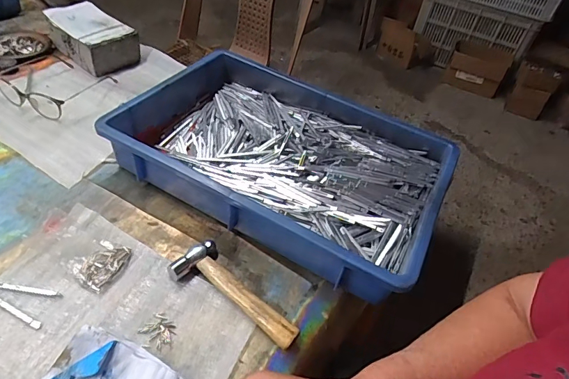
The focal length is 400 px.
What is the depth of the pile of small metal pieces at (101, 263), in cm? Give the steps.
Endpoints: (83, 286), (127, 246)
Real size ≈ 6.7 cm
Apparent size = √((127 - 83)² + (286 - 246)²) = 59 px
Depth = focal length · real size / apparent size = 400 · 6.7 / 59 = 45.4 cm
